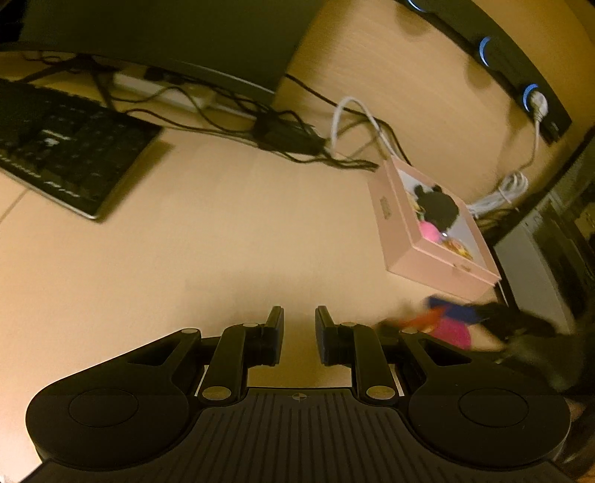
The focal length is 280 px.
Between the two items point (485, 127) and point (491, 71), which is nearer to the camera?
point (491, 71)

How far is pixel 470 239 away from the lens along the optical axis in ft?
1.392

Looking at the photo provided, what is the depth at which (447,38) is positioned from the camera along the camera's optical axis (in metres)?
0.310

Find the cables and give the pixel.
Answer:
[354,164]

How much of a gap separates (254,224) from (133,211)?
0.409ft

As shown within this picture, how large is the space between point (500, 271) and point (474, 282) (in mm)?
212

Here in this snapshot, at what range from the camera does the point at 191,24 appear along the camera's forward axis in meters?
0.218

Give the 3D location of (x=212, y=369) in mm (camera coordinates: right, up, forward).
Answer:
(-23, -35, 68)

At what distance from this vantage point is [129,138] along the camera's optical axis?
0.233 m

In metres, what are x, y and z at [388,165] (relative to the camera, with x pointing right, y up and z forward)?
(0.148, 0.125, 0.423)

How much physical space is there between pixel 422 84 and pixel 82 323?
546 millimetres

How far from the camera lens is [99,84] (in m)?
0.303

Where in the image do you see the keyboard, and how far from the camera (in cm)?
(67, 149), 18.9 cm

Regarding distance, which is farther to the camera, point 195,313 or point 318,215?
point 318,215

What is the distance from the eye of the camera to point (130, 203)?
0.761 feet

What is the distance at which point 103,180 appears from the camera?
0.660ft

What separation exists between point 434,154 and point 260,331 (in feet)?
1.741

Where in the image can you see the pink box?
(428, 227)

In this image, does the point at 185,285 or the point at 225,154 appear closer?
the point at 185,285

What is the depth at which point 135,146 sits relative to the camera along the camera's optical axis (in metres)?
0.234
